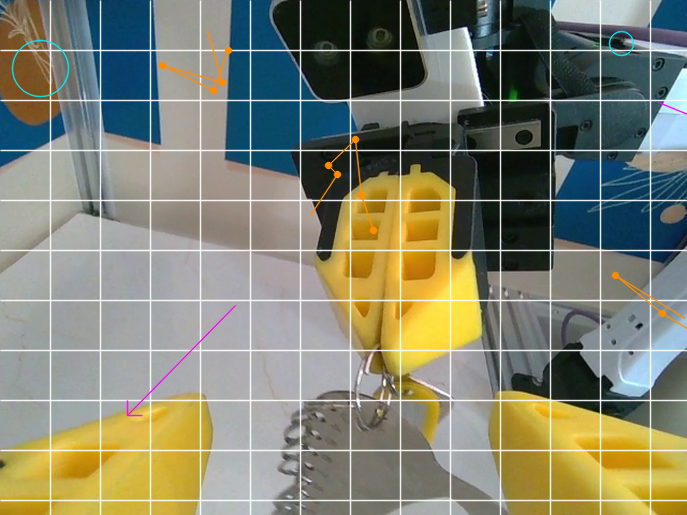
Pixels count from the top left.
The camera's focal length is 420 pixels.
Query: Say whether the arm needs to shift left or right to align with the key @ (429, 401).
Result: Right.
